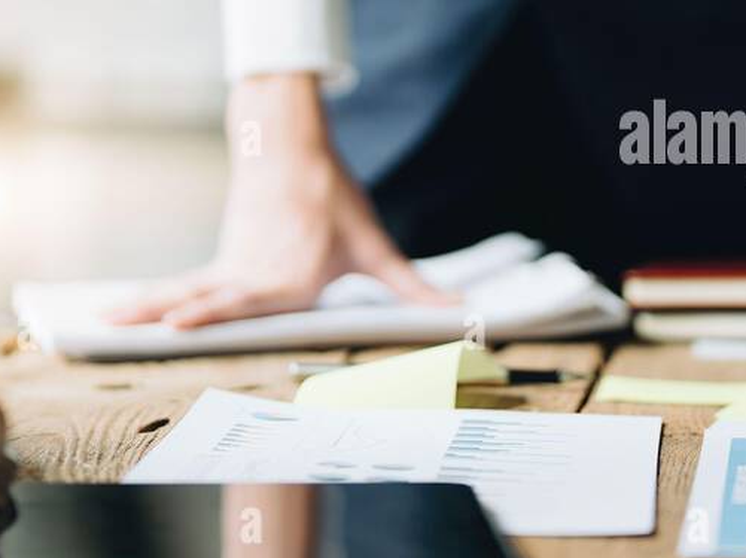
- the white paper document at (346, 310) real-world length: 1.1 ft
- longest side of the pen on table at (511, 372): 0.5 ft
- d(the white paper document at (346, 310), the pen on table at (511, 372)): 0.5 ft
